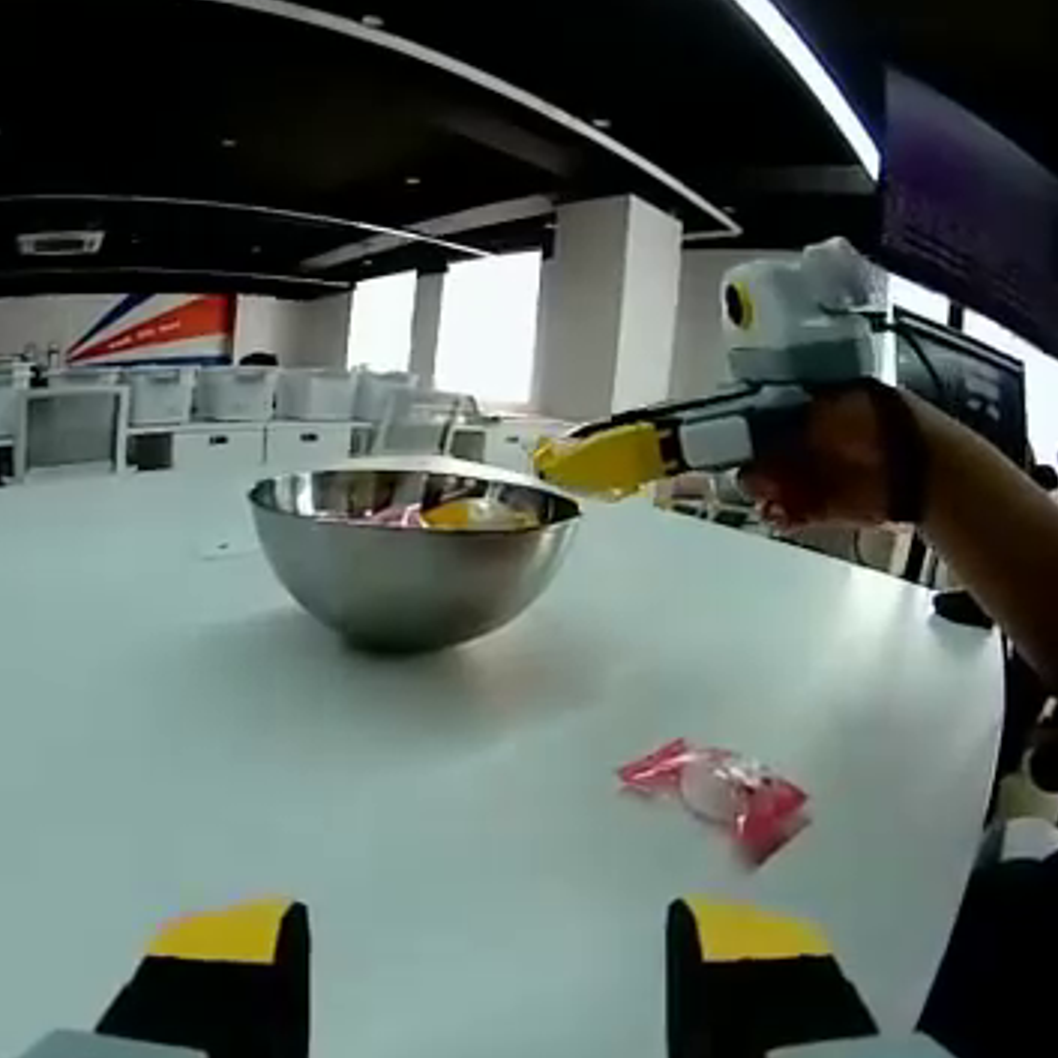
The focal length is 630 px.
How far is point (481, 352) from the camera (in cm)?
556.3
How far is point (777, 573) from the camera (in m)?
0.672
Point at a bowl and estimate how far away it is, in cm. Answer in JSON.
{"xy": [403, 591], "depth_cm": 30.5}
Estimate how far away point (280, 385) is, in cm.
252.1
